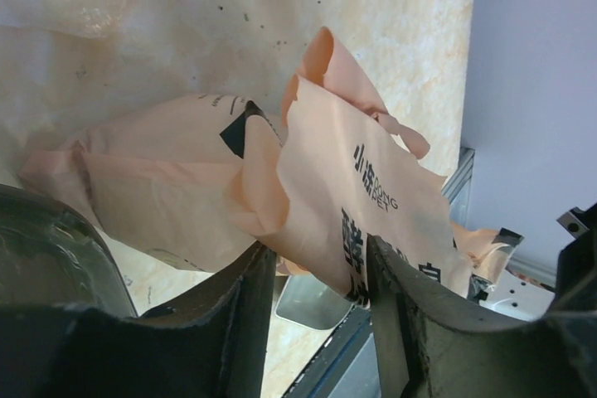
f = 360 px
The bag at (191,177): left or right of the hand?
left
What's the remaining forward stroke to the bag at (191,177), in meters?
0.022
